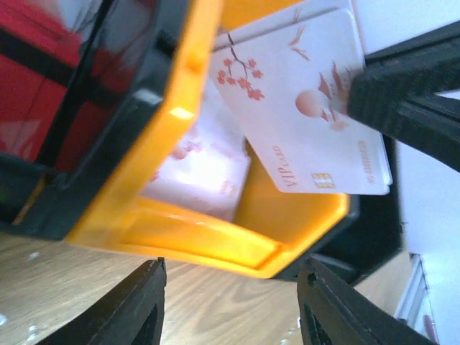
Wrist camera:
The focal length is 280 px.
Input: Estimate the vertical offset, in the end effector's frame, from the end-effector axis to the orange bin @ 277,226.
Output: down 0.028 m
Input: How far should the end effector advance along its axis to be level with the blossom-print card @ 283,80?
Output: about 0.037 m
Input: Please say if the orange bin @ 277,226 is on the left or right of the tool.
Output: right
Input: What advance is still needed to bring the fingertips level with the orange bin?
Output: about 0.068 m
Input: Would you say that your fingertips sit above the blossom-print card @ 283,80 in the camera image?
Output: no
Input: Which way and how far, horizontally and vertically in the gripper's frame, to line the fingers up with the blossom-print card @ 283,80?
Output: right 0.019 m and up 0.059 m
